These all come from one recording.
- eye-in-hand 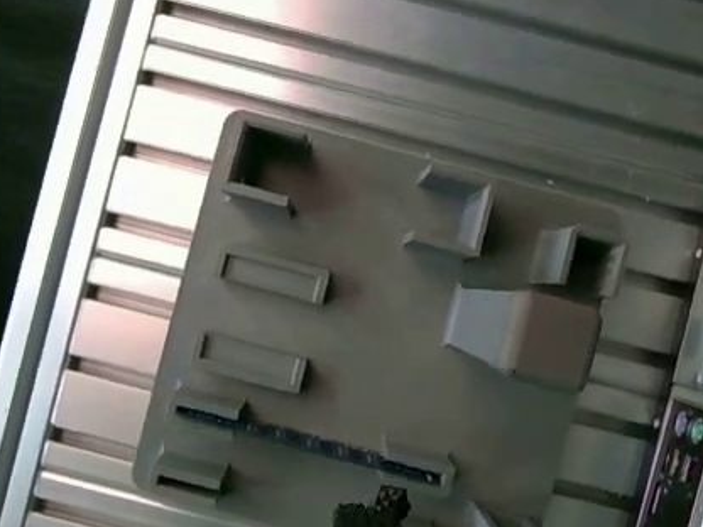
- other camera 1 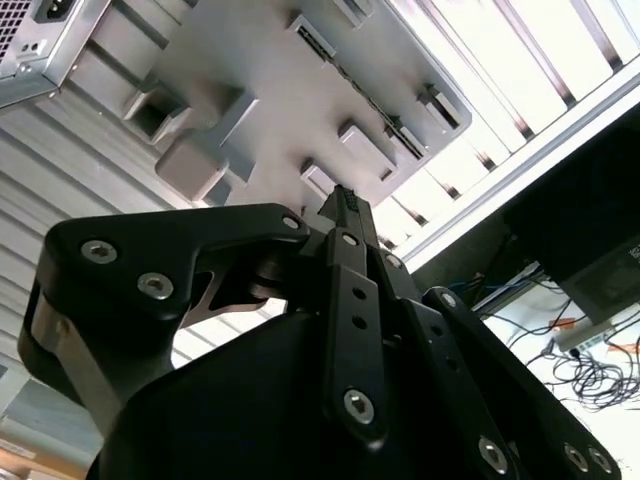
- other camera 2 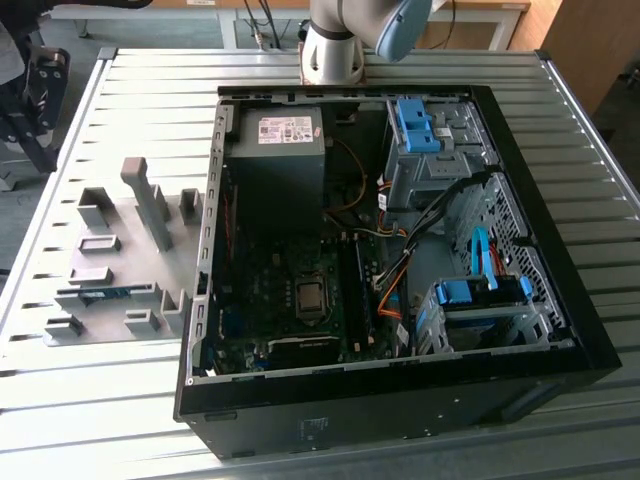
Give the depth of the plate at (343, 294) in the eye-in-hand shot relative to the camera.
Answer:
35.3 centimetres.
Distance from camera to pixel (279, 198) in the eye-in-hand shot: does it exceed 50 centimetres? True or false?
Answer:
False.
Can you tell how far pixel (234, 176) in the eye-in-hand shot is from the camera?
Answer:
31.7 centimetres.
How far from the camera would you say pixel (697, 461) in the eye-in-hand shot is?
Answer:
31.7 centimetres.
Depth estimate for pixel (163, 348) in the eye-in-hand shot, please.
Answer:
35.0 centimetres.
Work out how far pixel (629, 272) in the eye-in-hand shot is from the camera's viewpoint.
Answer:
36.9 centimetres.
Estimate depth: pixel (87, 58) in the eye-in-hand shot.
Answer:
35.7 centimetres.
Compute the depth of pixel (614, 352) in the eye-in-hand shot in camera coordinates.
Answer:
36.7 centimetres.
